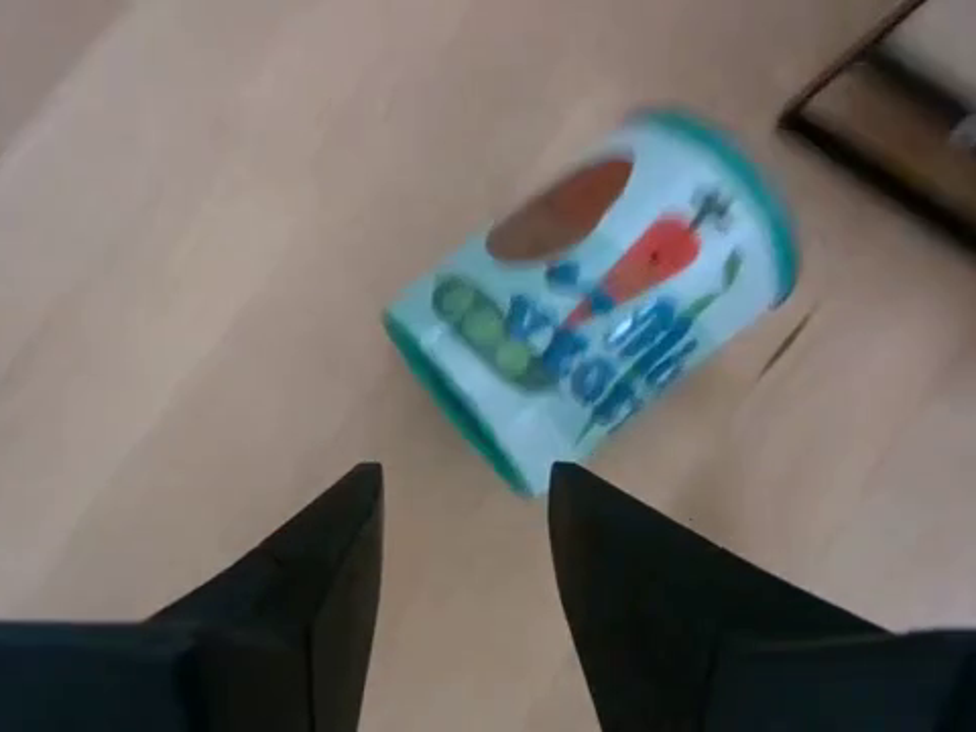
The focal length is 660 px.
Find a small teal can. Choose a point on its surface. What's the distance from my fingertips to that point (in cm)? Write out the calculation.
Where the fingertips would meet: pixel (463, 487), depth ≈ 11.0 cm
Small teal can: pixel (596, 293), depth ≈ 14.6 cm
Ahead = object depth - fingertip depth = 14.6 - 11.0 = 3.6 cm
Right of the fingertips ≈ 3.3 cm
Down from the fingertips ≈ -3.6 cm
Distance = √(ahead² + right² + down²) = √(3.6² + 3.3² + (-3.6)²) = 6.1 cm
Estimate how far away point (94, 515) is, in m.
0.198
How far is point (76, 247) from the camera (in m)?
0.207
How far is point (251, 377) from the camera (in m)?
0.205
